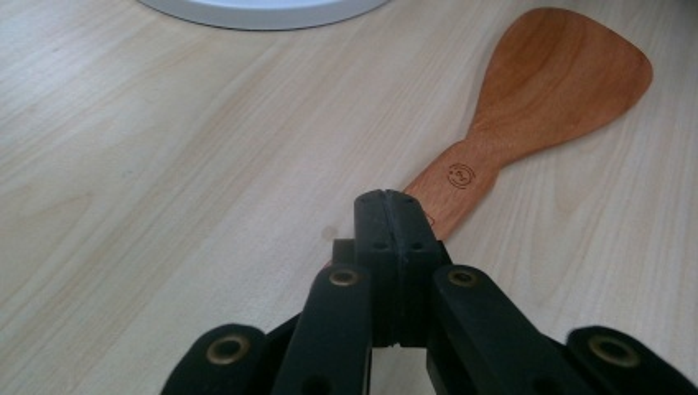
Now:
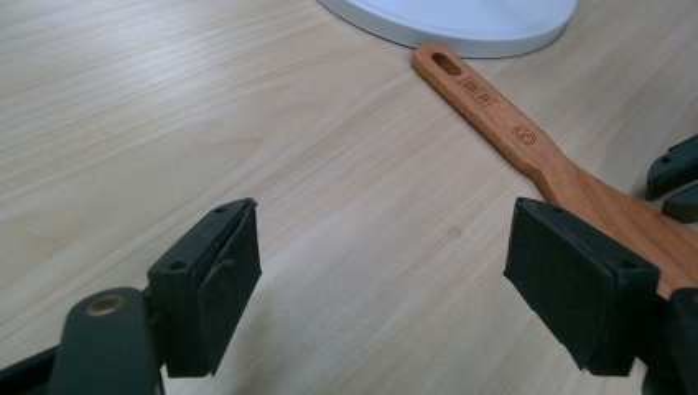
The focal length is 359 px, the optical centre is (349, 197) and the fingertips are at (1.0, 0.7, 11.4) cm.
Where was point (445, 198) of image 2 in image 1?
[315, 196]
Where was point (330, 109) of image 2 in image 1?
[170, 131]
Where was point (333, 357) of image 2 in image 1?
out of view
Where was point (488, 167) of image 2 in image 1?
[358, 146]
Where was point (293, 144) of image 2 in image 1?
[133, 185]
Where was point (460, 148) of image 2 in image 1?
[325, 133]
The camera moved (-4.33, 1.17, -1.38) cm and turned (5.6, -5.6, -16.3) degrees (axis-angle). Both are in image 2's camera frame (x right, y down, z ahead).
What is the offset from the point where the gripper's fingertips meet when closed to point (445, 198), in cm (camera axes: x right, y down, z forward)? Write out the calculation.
Match in image 1: (315, 196)
Lens distortion: small
Corrected for the turn = (315, 196) rotated by (-5.6, 5.6, 16.3) degrees = (346, 226)
Parallax in x = 346 - 445 = -99 px
Pixels from centre = 346 - 349 = -3 px
Depth = (focal length * move right - pixels from centre * move ahead) / parallax = (359 * (-4.33) - (-3) * (-1.38)) / (-99) = (-1554.47 - 4.14) / (-99) = -1558.61 / (-99) = 15.7 cm
Right of the camera = (x - centre x) * depth / focal length = (445 - 349) * 15.7 / 359 = 4.2 cm
Down from the camera = (y - centre y) * depth / focal length = (198 - 197) * 15.7 / 359 = 0.0 cm
Offset = (right, down, depth) - fingertips = (4.2, 0.0, 15.7) - (1.0, 0.7, 11.4) = (3.2, -0.7, 4.3) cm
Would closing now pinch that exact spot? no
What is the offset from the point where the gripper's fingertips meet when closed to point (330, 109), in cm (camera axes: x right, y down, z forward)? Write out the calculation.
Match in image 1: (170, 131)
Lens distortion: small
Corrected for the turn = (170, 131) rotated by (-5.6, 5.6, 16.3) degrees = (233, 128)
Parallax in x = 233 - 330 = -97 px
Pixels from centre = 233 - 349 = -116 px
Depth = (focal length * move right - pixels from centre * move ahead) / parallax = (359 * (-4.33) - (-116) * (-1.38)) / (-97) = (-1554.47 - 160.08) / (-97) = -1714.55 / (-97) = 17.7 cm
Right of the camera = (x - centre x) * depth / focal length = (330 - 349) * 17.7 / 359 = -0.9 cm
Down from the camera = (y - centre y) * depth / focal length = (109 - 197) * 17.7 / 359 = -4.3 cm
Offset = (right, down, depth) - fingertips = (-0.9, -4.3, 17.7) - (1.0, 0.7, 11.4) = (-1.9, -5.0, 6.3) cm
Would closing now pinch that exact spot? no
